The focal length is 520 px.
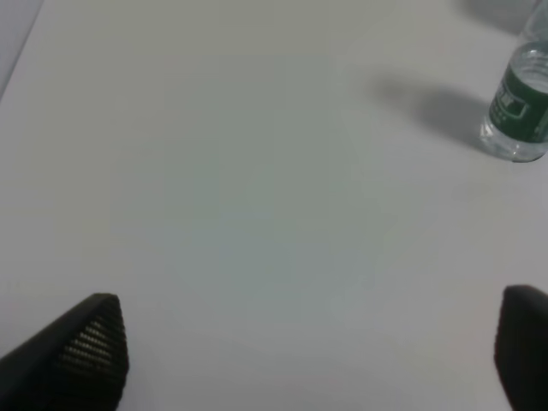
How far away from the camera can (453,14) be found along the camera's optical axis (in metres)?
0.569

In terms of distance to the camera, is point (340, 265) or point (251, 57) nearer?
point (340, 265)

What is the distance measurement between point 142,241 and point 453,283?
0.230 metres

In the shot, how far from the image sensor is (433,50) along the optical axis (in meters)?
0.531

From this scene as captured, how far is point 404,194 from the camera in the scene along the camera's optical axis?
16.47 inches

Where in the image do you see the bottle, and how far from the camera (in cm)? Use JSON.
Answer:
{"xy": [519, 111], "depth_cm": 39.9}

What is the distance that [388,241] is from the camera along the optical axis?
391mm

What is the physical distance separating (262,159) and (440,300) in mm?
184

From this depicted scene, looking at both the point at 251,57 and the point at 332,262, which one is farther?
the point at 251,57

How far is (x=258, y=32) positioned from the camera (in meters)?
0.555

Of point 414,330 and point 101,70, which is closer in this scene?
point 414,330

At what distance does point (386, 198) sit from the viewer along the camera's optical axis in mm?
417

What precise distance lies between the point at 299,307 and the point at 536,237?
0.185 meters

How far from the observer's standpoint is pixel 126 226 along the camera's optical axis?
0.407m

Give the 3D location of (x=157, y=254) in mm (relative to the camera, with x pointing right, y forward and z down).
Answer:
(-87, 390, 39)

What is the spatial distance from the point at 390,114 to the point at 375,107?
1.6 cm

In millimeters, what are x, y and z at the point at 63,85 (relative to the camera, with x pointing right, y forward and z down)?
(-203, 509, -113)

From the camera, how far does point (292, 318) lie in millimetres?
355
